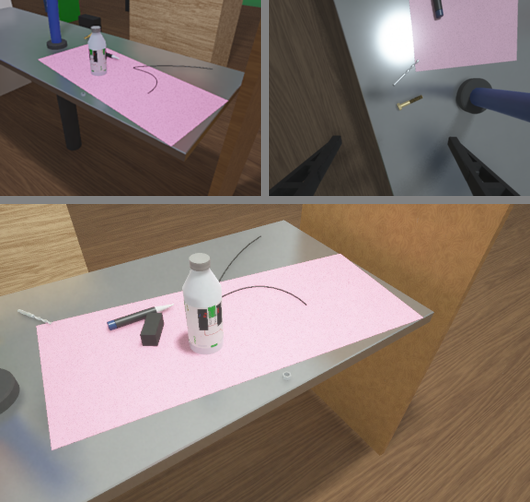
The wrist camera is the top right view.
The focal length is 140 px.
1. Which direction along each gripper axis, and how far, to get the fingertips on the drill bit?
1.9 cm to the right / 0.1 cm up / 23.1 cm forward
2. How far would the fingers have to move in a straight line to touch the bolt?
About 22.2 cm
